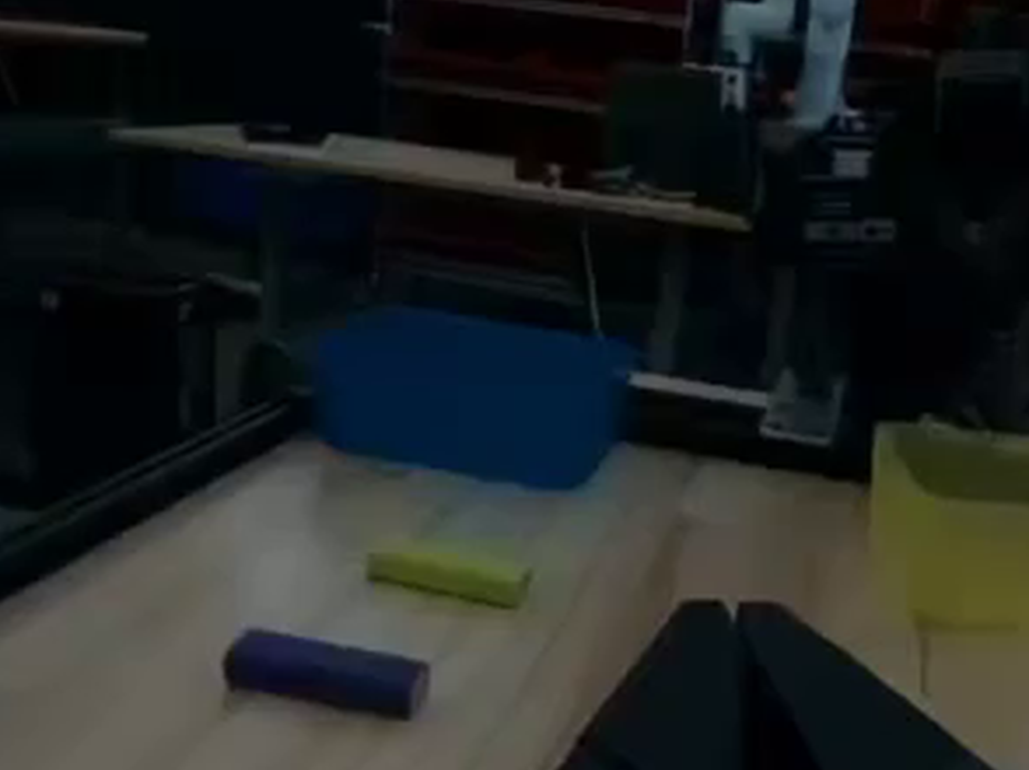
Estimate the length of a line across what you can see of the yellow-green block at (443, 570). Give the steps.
True size ≈ 7.8 cm
Edge pixels: (373, 555), (527, 588)
Size in pixels = √((527 − 373)² + (588 − 555)²) = 157 px
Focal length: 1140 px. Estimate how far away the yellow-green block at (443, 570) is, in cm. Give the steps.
Distance from the camera = focal length × true size / size in pixels = 1140 × 7.8 / 157 = 56.6 cm
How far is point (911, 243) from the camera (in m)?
0.585
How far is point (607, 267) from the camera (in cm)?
325.0
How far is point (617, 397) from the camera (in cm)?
75.2
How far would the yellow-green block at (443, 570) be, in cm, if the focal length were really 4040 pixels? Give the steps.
Distance from the camera = focal length × true size / size in pixels = 4040 × 7.8 / 157 = 200.7 cm
